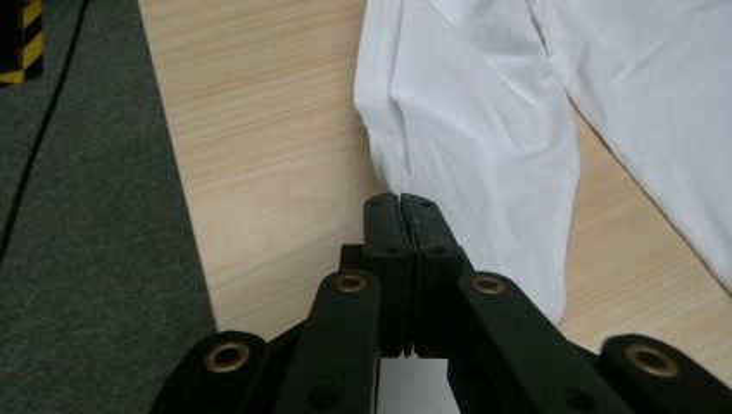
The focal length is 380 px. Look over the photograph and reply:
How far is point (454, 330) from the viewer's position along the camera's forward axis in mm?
79

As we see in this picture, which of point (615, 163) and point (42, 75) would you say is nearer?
point (615, 163)

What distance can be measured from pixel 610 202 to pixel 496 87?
0.253 ft

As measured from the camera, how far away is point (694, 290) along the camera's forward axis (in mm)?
152

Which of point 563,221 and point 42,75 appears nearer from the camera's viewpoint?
point 563,221

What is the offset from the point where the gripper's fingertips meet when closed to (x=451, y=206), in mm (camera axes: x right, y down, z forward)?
(26, -8, 43)

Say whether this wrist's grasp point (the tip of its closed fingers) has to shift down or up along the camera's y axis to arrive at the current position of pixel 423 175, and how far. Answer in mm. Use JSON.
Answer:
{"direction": "up", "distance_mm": 21}

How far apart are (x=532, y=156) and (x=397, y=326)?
0.127m

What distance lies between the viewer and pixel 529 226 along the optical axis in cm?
16.1

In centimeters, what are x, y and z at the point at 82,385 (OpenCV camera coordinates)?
(-53.8, 33.8, 70.4)

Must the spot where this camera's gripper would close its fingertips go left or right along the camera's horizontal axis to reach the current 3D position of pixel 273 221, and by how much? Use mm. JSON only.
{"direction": "left", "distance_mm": 49}

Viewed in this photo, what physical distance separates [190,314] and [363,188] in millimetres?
733

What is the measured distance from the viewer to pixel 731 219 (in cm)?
16.5

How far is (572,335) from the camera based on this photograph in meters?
0.143

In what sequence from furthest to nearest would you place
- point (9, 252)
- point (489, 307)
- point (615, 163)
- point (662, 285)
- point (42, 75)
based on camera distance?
point (42, 75) → point (9, 252) → point (615, 163) → point (662, 285) → point (489, 307)

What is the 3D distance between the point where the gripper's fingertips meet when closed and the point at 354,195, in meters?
0.055

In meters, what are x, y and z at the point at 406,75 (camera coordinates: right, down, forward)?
(0.020, -0.065, 0.184)

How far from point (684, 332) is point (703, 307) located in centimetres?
1.5

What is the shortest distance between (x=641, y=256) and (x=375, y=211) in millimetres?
127

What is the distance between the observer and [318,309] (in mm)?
66

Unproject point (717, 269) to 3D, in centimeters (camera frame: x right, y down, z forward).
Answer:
(14.7, 2.6, 15.6)

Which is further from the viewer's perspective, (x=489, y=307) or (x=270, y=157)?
(x=270, y=157)

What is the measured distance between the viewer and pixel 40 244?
0.824 m

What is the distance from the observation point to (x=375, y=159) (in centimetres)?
16.3

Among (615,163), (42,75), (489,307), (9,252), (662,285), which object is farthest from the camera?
(42,75)

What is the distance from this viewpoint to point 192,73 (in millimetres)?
194

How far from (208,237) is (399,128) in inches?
3.77
